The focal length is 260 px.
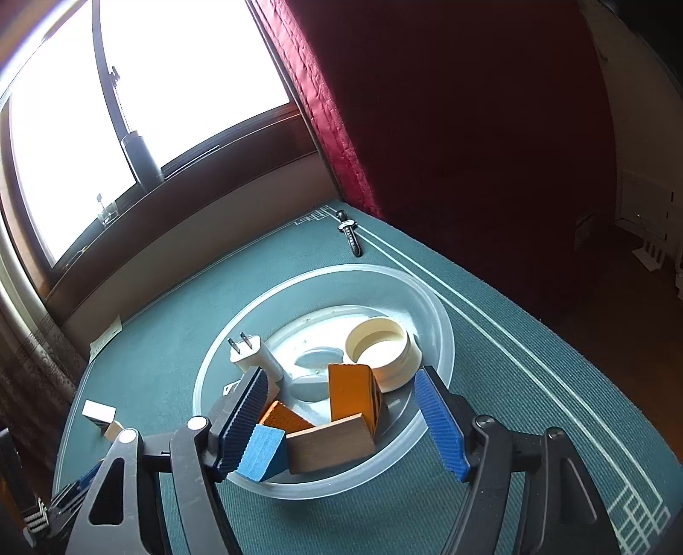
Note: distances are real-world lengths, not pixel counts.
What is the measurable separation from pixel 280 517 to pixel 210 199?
0.628m

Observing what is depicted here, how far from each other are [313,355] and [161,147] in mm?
760

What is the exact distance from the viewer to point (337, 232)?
1.438ft

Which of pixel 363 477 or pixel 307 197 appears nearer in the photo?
pixel 363 477

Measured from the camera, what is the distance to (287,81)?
0.407 metres

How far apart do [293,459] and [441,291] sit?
0.648ft

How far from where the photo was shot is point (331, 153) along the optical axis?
46.9 centimetres

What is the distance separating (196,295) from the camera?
448 millimetres

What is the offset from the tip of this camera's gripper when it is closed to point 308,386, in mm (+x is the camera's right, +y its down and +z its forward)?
(-30, 35, 82)

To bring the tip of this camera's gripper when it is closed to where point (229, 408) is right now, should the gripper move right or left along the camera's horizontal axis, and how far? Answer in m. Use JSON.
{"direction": "left", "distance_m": 0.040}

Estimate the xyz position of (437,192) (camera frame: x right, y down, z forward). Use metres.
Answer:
(0.169, -0.195, 0.424)

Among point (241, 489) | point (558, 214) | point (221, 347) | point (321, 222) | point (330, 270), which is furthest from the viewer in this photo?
point (558, 214)

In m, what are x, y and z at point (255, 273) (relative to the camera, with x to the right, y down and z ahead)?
(-0.146, -0.046, 0.421)

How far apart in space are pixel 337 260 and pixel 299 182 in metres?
0.338

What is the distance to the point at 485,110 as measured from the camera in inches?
14.20

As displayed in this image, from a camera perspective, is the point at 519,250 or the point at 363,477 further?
the point at 519,250

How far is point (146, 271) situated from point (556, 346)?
798 millimetres

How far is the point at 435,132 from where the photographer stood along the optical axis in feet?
1.208

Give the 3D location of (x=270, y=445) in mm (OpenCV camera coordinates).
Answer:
(-45, 90, 142)

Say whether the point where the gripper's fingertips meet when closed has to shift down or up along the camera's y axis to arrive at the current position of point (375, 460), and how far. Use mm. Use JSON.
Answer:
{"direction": "down", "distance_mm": 47}

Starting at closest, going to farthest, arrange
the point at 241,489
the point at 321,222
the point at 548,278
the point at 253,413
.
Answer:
the point at 253,413
the point at 241,489
the point at 321,222
the point at 548,278

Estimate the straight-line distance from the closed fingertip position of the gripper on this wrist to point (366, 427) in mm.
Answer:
46

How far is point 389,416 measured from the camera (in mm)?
170

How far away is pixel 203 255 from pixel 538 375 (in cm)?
68.0

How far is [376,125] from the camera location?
349 mm

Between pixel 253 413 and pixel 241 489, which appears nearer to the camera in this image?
pixel 253 413

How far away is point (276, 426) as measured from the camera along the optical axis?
16.4 cm
